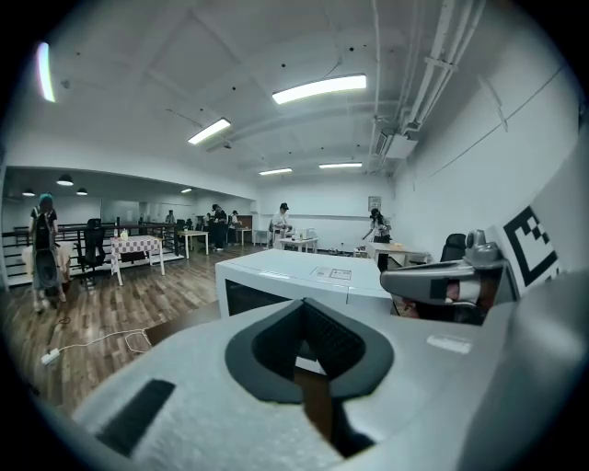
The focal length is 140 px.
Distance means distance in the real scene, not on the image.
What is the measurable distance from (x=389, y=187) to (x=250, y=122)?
480.6 centimetres

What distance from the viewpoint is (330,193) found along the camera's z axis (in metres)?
5.060

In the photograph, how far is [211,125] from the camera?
1821mm

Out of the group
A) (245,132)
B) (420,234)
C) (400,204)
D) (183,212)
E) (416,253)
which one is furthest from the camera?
(183,212)

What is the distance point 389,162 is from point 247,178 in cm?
521.8

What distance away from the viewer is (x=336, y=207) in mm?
5040

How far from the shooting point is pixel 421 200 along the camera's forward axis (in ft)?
7.667

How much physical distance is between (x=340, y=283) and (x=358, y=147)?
4407 millimetres

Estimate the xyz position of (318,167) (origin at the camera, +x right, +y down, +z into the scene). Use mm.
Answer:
(739, -2410, 4845)

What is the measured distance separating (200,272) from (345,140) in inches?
187.49

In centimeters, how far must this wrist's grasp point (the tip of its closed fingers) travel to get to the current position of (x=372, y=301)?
16.1

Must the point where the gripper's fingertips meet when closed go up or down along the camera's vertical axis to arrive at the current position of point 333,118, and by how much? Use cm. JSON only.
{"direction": "up", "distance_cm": 240.4}

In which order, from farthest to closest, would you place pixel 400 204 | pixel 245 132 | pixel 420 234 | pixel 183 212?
pixel 183 212
pixel 400 204
pixel 245 132
pixel 420 234

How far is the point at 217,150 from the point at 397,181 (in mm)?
5852

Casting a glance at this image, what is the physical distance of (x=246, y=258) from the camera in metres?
0.437

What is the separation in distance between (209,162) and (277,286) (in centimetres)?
494.3

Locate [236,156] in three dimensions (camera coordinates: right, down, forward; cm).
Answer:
(-213.2, -259.2, 415.6)

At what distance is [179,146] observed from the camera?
8.816ft

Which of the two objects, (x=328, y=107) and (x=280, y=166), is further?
(x=280, y=166)

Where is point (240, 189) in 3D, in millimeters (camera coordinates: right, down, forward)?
(-2263, -1712, 5055)

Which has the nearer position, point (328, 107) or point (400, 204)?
point (328, 107)

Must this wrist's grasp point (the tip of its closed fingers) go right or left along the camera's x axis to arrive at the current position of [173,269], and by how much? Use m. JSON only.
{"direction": "left", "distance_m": 2.804}

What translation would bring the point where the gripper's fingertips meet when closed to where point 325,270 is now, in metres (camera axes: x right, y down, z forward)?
(0.058, 0.041, 0.226)

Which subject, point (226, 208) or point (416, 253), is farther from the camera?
point (226, 208)

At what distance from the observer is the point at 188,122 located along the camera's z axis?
2250 millimetres

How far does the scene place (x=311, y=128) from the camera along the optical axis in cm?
287.6

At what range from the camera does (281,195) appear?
5.690m
